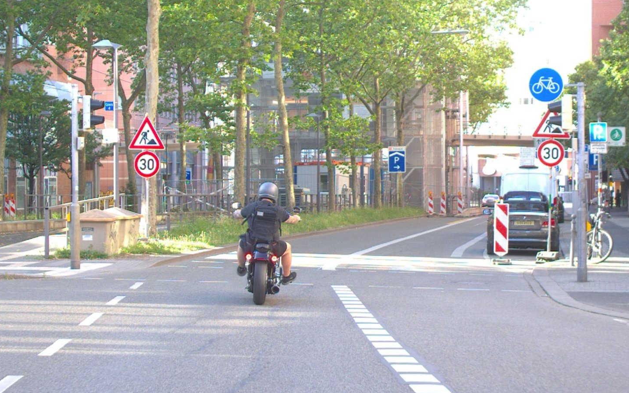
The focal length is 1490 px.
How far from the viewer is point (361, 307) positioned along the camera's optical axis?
750 inches

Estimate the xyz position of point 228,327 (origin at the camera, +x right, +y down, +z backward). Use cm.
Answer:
(-93, 140, -1606)

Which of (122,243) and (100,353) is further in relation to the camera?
(122,243)

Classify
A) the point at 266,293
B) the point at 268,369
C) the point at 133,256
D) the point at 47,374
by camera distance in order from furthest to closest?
the point at 133,256, the point at 266,293, the point at 268,369, the point at 47,374

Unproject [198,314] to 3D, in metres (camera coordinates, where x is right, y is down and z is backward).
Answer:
(-1.37, 1.38, -17.57)

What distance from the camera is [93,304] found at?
733 inches

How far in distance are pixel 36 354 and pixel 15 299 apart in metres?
6.14

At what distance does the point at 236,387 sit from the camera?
10.9 meters

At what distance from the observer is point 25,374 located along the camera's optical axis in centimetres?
1150

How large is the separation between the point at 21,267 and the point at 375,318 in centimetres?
1116

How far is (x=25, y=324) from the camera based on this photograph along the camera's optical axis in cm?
1585

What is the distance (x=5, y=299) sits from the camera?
750 inches

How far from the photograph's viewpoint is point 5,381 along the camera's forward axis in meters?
11.1

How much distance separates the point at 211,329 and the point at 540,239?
21.0 m

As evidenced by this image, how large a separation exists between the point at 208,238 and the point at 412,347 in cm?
2258

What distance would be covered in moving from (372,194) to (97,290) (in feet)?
181

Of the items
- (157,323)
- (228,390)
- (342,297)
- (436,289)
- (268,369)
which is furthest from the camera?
(436,289)

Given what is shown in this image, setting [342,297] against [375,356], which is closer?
[375,356]

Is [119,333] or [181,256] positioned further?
[181,256]

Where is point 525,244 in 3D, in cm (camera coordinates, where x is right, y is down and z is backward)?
(511, 116, -3638)

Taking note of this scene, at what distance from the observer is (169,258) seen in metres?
29.1

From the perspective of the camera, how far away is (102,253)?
29.7 metres

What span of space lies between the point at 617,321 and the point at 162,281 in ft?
27.3
